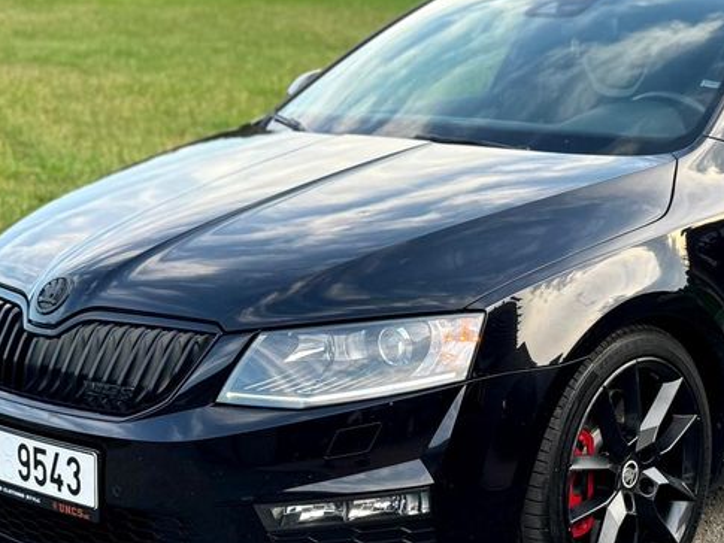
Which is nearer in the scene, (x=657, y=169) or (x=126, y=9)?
(x=657, y=169)

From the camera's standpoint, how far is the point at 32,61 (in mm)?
20223

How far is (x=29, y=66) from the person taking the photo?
1951 centimetres

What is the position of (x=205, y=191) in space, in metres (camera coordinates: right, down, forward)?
(-0.42, -0.21, 3.92)

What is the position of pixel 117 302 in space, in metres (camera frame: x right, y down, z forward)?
(-0.55, 0.07, 3.32)

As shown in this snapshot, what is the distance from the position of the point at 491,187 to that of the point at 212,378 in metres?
0.93

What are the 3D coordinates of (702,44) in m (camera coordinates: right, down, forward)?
(1.00, -0.67, 4.15)

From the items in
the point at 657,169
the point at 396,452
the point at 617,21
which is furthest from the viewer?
the point at 617,21

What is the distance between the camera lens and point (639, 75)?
4159 mm

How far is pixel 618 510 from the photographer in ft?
11.5

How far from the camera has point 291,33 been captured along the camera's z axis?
27.7 meters

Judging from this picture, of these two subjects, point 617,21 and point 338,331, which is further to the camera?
point 617,21

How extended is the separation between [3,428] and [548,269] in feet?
4.26

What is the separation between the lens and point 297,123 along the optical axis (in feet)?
15.4

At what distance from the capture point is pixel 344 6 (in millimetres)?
37358

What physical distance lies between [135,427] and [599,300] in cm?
108

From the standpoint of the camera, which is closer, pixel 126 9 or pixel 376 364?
pixel 376 364

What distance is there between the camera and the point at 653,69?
4158mm

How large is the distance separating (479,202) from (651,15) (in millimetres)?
1213

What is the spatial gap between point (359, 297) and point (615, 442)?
0.76m

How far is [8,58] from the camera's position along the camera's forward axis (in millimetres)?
20658

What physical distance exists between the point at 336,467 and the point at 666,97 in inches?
62.5

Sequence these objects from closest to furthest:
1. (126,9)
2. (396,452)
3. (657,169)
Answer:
1. (396,452)
2. (657,169)
3. (126,9)
